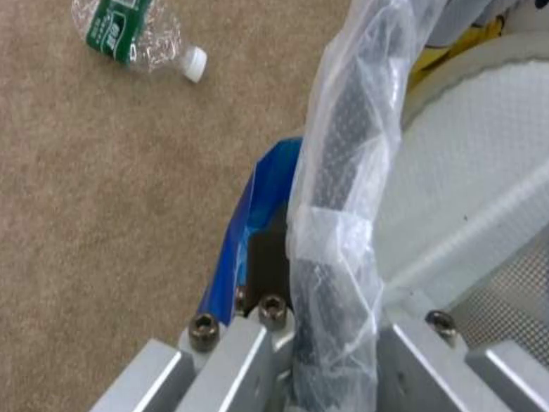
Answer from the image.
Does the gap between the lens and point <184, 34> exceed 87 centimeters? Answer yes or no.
no
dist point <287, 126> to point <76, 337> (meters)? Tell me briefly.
Going straight from point <287, 126> to point <76, 337> covers 0.308 meters.
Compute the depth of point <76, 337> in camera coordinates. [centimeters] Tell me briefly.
In this image, the depth of point <76, 337> is roughly 33.3 centimeters.
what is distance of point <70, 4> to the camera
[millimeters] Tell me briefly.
Point <70, 4> sits 434 millimeters from the camera.
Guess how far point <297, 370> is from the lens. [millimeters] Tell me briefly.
From where the picture was taken, point <297, 370> is about 97 millimeters away.
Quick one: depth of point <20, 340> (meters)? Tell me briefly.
The depth of point <20, 340> is 0.320 meters.
